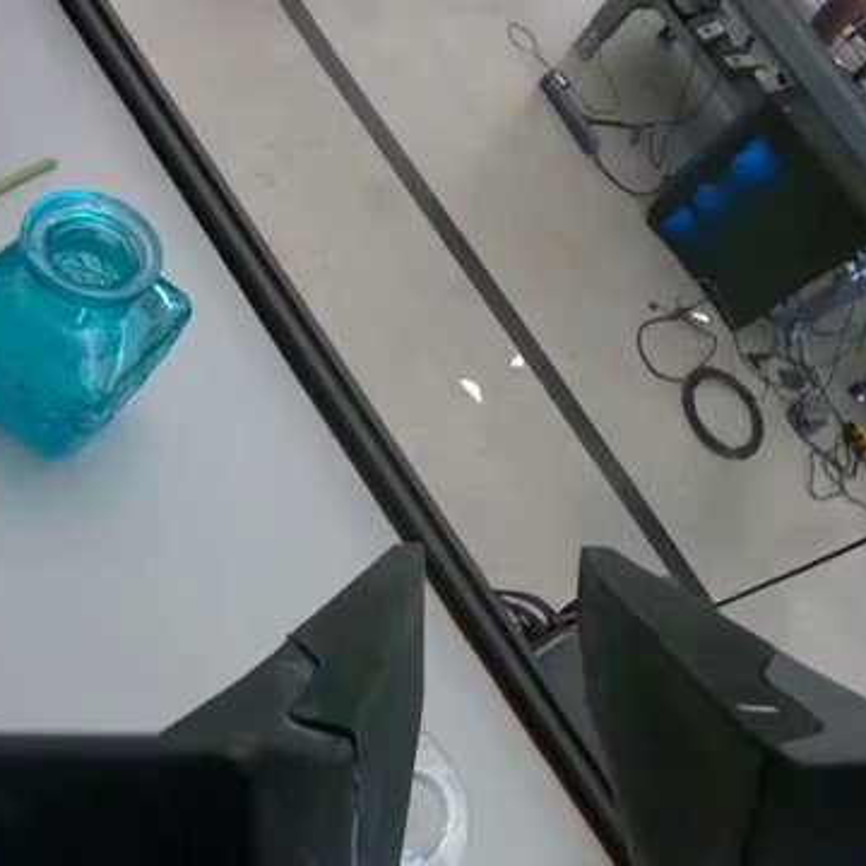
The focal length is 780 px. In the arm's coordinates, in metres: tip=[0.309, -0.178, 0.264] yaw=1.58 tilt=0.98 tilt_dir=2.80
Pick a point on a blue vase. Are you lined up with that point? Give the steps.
Blue vase: at (63, 325)
Spot straight below the gripper: (156, 785)
Error right in the picture ~ -0.076 m
Error up in the picture ~ 0.135 m
Picture right, in the arm's axes = (cos(yaw), sin(yaw)) = (cos(1.58), sin(1.58)) = (-0.009, 1.000)
Picture up, in the arm's axes = (-sin(yaw), cos(yaw)) = (-1.000, -0.009)
Move = error right * picture right + error up * picture up = -0.076 * (-0.009, 1.000) + 0.135 * (-1.000, -0.009) = (-0.134, -0.077) m
Goal = tip + move = (0.309, -0.178) + (-0.134, -0.077) = (0.175, -0.255) m
Distance to move = sqrt((-0.134)**2 + (-0.077)**2) = 0.155 m
Lined up (within 0.02 m)? 0.155 >= 0.02, so no
